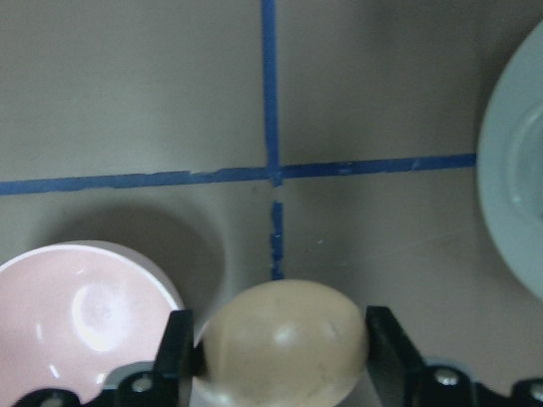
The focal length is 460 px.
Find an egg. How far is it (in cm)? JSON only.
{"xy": [286, 344], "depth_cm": 13.7}
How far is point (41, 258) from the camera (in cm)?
30.0
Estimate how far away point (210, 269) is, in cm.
35.6
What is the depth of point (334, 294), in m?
0.154
